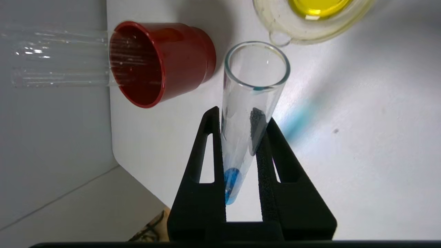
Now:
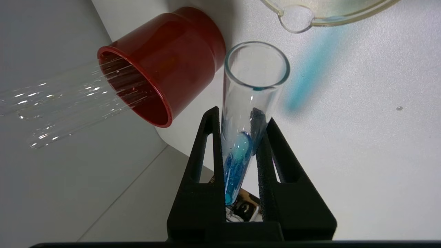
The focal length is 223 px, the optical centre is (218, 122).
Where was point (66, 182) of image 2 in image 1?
out of view
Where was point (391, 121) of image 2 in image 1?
[330, 142]
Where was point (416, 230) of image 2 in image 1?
out of view
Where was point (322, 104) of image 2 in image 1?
[282, 124]
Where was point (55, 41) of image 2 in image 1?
[57, 22]
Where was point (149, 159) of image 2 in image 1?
[92, 174]
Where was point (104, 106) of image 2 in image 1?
[72, 99]
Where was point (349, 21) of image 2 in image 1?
[313, 42]
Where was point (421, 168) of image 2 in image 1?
[348, 188]
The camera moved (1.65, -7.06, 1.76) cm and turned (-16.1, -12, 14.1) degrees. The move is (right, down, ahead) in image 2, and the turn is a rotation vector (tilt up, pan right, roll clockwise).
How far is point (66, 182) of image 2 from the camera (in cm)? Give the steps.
Same point in image 1: out of view, so can't triangulate
Depth: about 38.7 cm
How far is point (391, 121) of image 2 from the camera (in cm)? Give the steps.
Same point in image 1: (330, 142)
Lens distortion: small
Without the rotation = (330, 142) rotated by (16.1, 12, -14.1) degrees = (395, 37)
Shift in y = 37 - 121 = -84 px
Pixels from centre = 37 - 122 = -85 px
Depth = (focal length * move down - pixels from centre * move ahead) / shift = (223 * (-7.06) - (-85) * 1.76) / (-84) = (-1574.38 - (-149.6)) / (-84) = -1424.78 / (-84) = 17.0 cm
